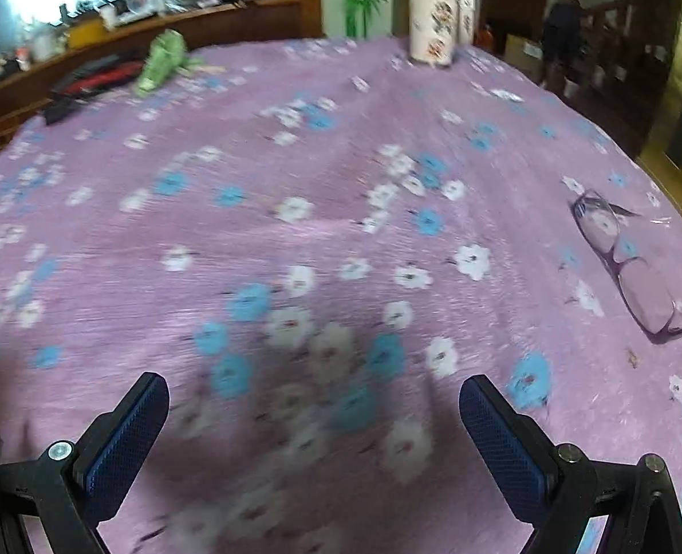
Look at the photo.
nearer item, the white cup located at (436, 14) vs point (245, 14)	the white cup located at (436, 14)
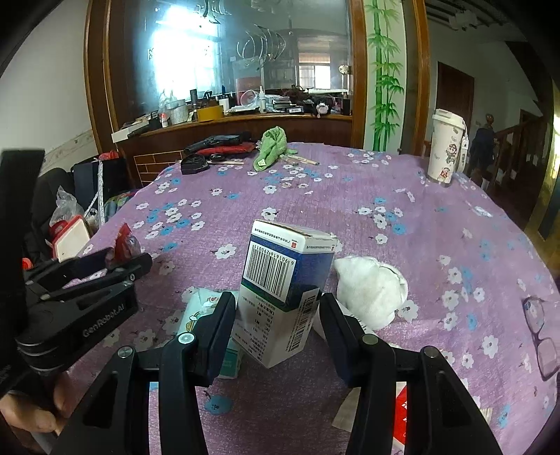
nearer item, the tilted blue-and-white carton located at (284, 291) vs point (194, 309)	the tilted blue-and-white carton located at (284, 291)
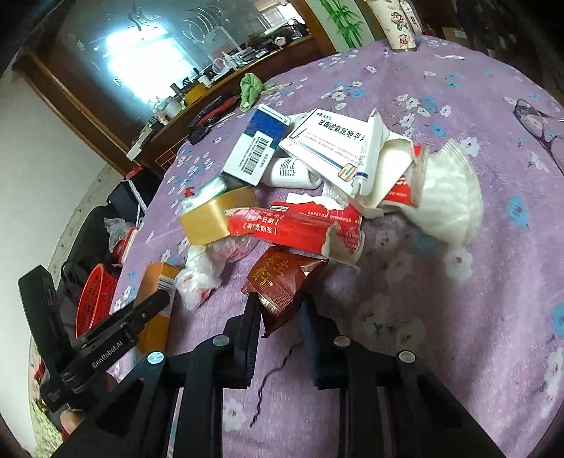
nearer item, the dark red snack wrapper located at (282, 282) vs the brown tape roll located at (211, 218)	the dark red snack wrapper
